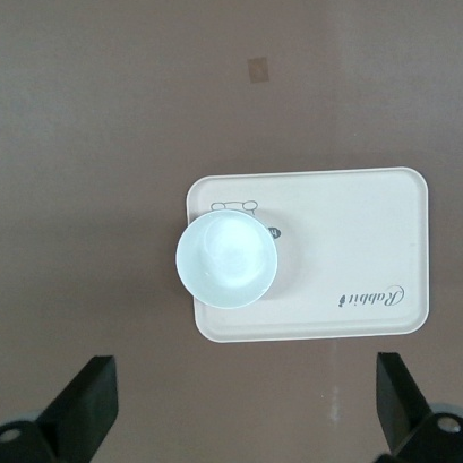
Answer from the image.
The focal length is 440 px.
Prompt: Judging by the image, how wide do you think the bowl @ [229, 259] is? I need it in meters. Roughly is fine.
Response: approx. 0.12 meters

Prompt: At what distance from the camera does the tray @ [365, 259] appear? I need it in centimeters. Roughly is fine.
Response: approx. 57 centimeters

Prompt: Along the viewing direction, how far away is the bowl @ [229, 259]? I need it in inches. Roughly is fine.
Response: approx. 22 inches

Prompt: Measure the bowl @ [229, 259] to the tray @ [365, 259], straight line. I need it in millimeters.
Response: approx. 175 millimeters

